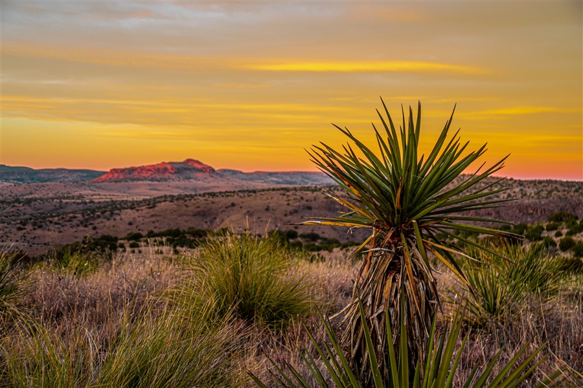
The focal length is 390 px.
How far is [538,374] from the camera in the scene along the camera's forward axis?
12.5ft

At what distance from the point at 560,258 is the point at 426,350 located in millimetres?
6483

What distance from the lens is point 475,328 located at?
5.02 meters

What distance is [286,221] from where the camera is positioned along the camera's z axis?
168 ft

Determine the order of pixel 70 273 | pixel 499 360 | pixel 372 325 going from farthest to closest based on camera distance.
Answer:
pixel 70 273
pixel 499 360
pixel 372 325

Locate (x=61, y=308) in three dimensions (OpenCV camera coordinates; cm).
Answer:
(-299, 149, 511)

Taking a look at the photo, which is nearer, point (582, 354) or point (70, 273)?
point (582, 354)

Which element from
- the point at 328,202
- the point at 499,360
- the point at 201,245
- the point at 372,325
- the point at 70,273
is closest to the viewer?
the point at 372,325

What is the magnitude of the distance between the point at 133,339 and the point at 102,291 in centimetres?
317

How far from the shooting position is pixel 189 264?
5738mm

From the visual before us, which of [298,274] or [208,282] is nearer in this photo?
[208,282]

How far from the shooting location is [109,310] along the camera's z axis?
15.4ft

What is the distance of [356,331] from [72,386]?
175cm

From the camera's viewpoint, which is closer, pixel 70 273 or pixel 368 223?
pixel 368 223

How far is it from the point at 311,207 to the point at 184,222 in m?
18.7

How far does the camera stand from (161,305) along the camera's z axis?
501 centimetres

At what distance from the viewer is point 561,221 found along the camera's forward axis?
20.4 m

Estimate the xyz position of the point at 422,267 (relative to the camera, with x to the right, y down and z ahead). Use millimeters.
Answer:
(714, 402, 2150)

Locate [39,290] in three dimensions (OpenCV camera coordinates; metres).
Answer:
(-3.41, 1.31, 5.32)

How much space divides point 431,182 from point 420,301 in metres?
0.66

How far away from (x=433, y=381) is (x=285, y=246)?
15.1 ft

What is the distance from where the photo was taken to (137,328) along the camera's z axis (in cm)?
280

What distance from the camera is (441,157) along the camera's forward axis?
224 centimetres
